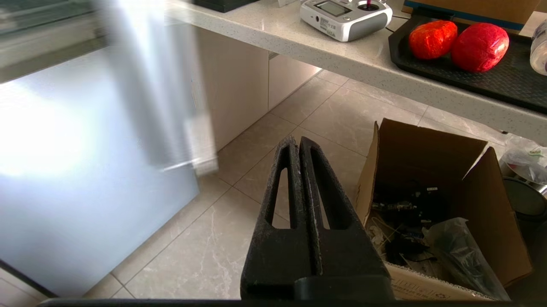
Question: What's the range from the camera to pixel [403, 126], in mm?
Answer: 1122 millimeters

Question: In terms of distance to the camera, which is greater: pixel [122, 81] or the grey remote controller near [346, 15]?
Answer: pixel [122, 81]

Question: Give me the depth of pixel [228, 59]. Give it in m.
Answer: 1.217 meters

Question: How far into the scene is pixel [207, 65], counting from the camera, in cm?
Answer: 112.4 centimeters

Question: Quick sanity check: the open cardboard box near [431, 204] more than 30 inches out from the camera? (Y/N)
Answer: Y

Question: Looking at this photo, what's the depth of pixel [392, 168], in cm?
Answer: 127.4 centimeters

